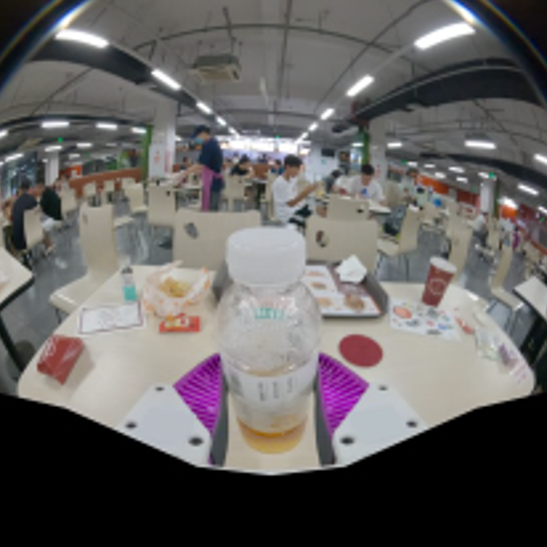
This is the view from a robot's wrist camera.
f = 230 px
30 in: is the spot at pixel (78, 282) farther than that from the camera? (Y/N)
Y
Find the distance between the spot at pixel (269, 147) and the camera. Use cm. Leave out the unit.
702.2
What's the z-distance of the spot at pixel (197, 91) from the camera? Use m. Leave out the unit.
4.529
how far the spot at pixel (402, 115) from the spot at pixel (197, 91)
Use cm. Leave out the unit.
577.4
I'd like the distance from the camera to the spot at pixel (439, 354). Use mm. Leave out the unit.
377
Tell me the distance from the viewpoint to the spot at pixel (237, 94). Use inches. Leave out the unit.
196.4
